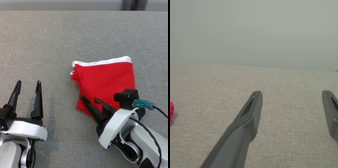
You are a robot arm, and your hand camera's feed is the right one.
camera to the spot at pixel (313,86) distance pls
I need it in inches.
11.8

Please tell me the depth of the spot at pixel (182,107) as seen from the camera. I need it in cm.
27.2

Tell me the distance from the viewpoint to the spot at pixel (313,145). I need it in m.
0.180

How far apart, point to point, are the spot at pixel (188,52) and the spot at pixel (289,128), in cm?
64.9

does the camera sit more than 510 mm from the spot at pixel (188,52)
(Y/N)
Y.

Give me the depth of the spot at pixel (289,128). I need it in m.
0.207

